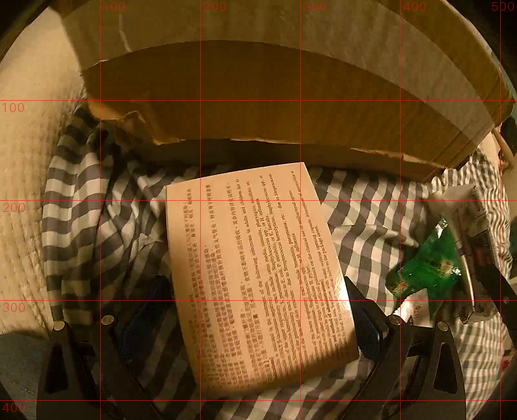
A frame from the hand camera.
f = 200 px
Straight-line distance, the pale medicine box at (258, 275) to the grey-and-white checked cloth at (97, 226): 10.4 centimetres.
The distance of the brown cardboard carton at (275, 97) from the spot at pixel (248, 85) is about 1.2 centimetres.
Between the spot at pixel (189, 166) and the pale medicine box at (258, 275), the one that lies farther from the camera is the spot at pixel (189, 166).
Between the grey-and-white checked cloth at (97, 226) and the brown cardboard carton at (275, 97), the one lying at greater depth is the grey-and-white checked cloth.
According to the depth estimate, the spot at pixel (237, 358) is 6.8 centimetres from the camera.
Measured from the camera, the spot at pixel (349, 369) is 9.1 centimetres away.
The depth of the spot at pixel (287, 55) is 5.3 centimetres.
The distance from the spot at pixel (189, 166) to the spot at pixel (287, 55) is 10.6 centimetres.
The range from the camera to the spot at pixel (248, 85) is 6.6 centimetres.
